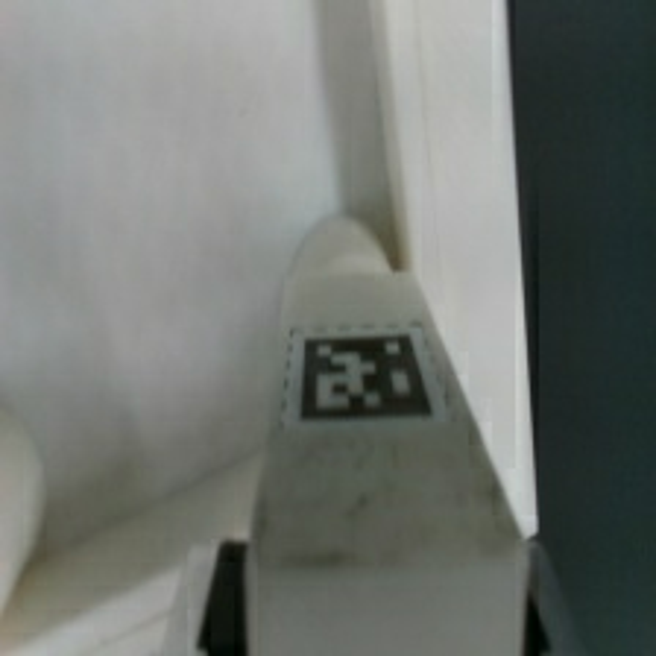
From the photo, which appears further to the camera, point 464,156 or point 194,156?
point 194,156

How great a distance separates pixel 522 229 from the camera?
14.7 cm

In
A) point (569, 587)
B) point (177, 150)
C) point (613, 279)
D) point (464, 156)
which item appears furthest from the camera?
point (569, 587)

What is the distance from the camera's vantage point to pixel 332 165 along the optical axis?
0.135 meters

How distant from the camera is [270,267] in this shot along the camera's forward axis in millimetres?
139

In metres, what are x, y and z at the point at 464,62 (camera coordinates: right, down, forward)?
(0.031, -0.034, 0.108)

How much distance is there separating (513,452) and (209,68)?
104 mm

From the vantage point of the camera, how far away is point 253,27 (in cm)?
12.8

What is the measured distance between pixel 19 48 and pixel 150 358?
2.30 inches

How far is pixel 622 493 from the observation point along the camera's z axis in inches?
6.61

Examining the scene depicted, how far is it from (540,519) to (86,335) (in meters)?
0.156

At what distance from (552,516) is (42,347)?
0.172 meters

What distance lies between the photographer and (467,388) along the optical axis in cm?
12.4

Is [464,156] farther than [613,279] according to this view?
No

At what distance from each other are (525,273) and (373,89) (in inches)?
2.40

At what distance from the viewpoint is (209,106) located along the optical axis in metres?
0.130

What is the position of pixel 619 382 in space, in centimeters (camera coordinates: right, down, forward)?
(9.9, 1.1, 16.0)

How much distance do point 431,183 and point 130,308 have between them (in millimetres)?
90

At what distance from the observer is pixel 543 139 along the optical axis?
14.2 centimetres

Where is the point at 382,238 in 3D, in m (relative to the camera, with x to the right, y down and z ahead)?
(0.015, -0.014, 0.138)

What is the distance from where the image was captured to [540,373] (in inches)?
6.17

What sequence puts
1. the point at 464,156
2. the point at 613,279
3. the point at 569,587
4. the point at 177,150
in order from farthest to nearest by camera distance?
the point at 569,587, the point at 613,279, the point at 177,150, the point at 464,156
